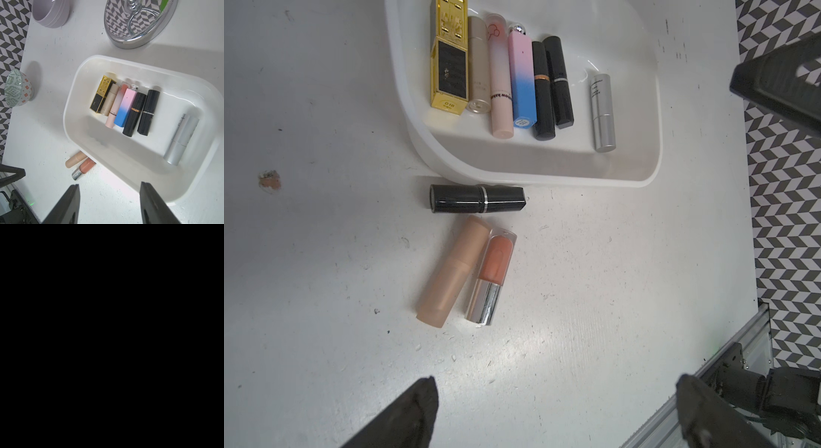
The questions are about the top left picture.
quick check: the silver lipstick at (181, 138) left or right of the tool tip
Right
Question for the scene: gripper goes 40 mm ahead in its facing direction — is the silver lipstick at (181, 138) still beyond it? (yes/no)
Yes
